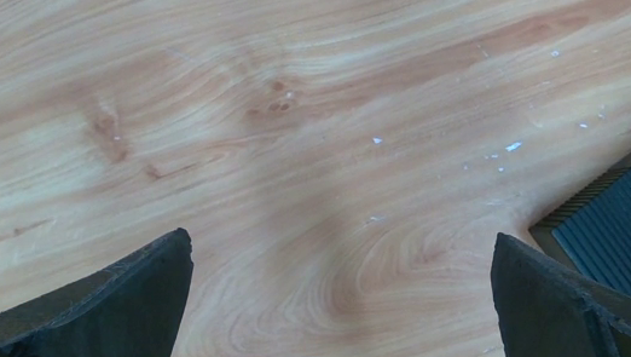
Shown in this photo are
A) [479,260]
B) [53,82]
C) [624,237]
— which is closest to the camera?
[624,237]

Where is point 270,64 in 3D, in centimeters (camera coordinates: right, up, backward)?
(-2.3, 5.9, -27.5)

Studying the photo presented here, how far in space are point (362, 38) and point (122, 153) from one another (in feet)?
0.452

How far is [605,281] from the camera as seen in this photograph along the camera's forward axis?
0.230 m

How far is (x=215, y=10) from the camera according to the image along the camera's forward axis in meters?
0.278

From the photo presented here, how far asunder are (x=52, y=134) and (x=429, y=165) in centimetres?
19.6

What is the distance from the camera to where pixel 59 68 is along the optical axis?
0.923 feet

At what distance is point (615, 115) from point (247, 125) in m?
0.191

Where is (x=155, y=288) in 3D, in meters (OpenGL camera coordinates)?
(-0.037, -0.025, -0.122)

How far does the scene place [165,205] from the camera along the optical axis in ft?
0.894

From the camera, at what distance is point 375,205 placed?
0.873 feet

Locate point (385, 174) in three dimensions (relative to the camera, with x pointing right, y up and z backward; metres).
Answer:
(0.036, 0.002, -0.267)

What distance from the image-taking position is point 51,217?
0.904ft

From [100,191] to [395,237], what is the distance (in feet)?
0.504

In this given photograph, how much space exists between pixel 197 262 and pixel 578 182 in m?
0.199

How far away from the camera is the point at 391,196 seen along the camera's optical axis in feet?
0.872

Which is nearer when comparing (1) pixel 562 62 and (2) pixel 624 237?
(2) pixel 624 237

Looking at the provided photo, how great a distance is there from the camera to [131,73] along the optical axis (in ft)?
0.914

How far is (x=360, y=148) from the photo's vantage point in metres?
0.269

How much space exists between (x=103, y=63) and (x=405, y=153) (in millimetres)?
165

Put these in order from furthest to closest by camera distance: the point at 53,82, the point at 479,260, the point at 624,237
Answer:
the point at 53,82, the point at 479,260, the point at 624,237

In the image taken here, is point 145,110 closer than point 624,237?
No

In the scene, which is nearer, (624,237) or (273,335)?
(624,237)
